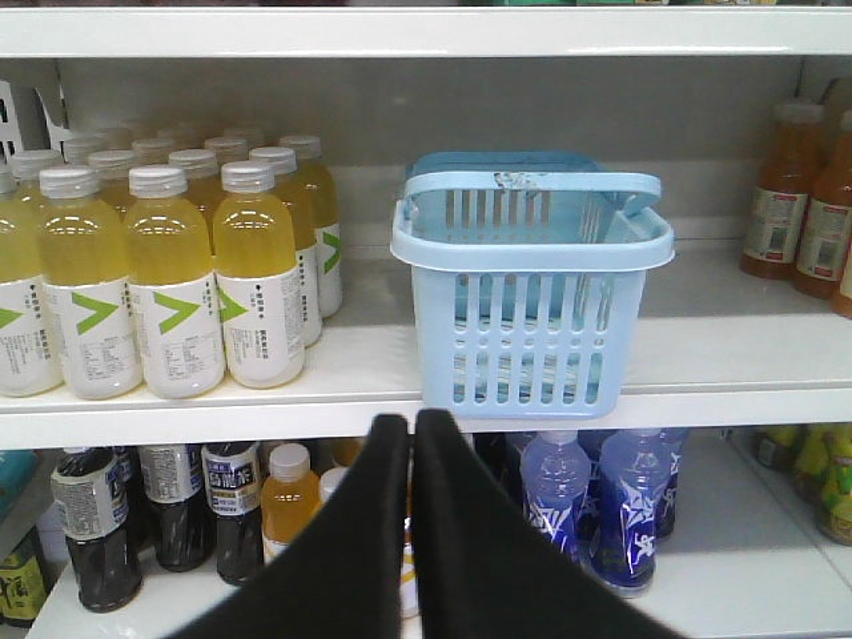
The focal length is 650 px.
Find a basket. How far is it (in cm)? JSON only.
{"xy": [530, 260], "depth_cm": 43.0}
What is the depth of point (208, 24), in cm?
42.4
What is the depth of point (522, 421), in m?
0.530
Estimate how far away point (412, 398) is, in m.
0.542
